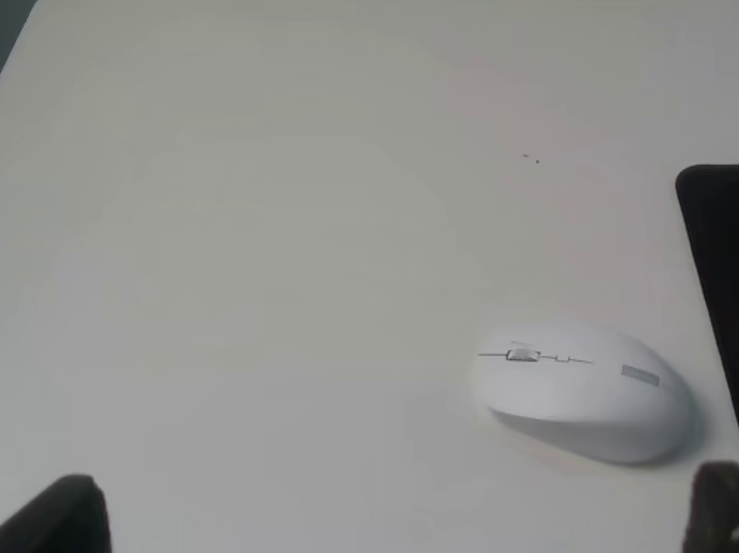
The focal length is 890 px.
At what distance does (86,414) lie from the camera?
1.443 ft

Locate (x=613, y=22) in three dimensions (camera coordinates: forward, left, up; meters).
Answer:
(0.650, -0.175, 0.182)

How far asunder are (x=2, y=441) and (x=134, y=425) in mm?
63

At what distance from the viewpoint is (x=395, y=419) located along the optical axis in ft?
1.433

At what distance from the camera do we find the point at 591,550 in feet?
1.294

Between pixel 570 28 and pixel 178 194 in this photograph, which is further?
pixel 570 28

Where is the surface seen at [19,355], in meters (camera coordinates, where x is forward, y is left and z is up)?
(0.464, 0.181, -0.041)

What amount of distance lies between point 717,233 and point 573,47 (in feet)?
0.627

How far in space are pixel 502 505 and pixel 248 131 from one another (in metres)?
0.294

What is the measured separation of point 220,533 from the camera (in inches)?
15.73

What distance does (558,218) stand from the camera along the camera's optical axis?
524mm

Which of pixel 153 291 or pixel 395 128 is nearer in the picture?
pixel 153 291

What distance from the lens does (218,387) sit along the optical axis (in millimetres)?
450

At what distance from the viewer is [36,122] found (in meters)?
0.584

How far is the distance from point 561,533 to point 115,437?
0.213 meters

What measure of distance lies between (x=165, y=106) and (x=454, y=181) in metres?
0.201

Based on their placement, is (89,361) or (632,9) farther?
(632,9)

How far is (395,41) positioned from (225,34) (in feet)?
0.401

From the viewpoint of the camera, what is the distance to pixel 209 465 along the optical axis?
16.58 inches

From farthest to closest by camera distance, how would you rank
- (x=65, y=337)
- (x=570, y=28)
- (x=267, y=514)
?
(x=570, y=28)
(x=65, y=337)
(x=267, y=514)

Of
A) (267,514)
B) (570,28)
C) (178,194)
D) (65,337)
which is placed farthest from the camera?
(570,28)

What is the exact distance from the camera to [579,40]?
63.6 centimetres

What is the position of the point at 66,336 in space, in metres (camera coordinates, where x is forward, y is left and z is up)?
(0.471, 0.159, -0.031)
